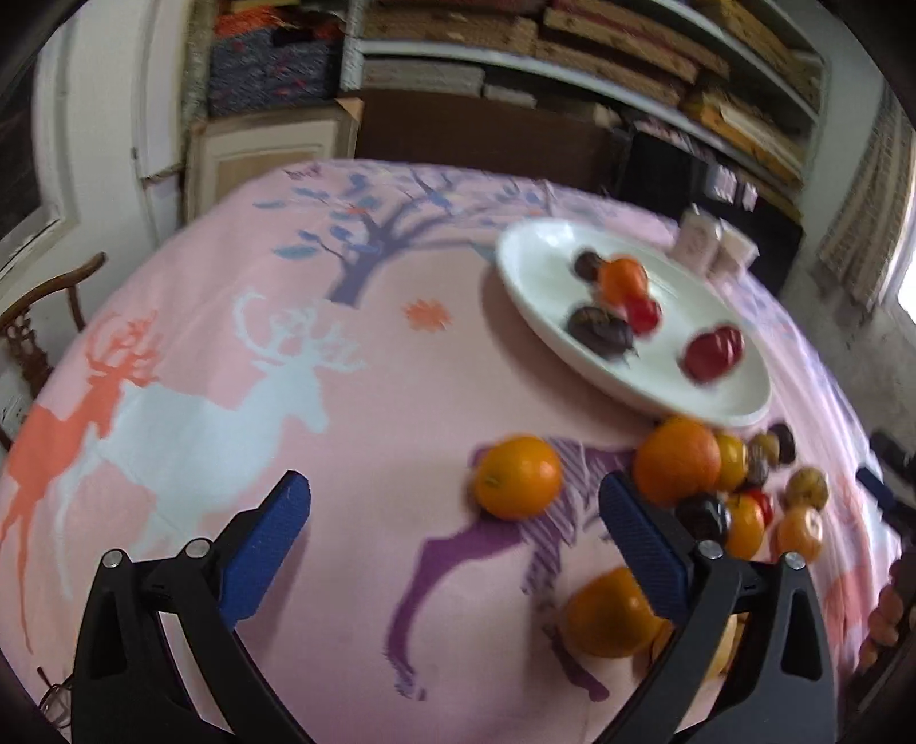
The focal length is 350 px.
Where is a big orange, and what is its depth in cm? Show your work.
Pixel: (520, 476)
Edges: (486, 510), (550, 447)
Span in the image = √((550 - 486)² + (510 - 447)²) = 90 px
Real span ≈ 3.6 cm
Distance from the camera = focal length · real span / span in the image = 350 · 3.6 / 90 = 14.0 cm
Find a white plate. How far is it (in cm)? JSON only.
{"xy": [536, 252], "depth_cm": 28.8}
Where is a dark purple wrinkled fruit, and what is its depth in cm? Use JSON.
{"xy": [593, 327], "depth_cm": 20.6}
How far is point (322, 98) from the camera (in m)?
0.854
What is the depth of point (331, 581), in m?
0.112
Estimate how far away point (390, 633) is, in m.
0.103
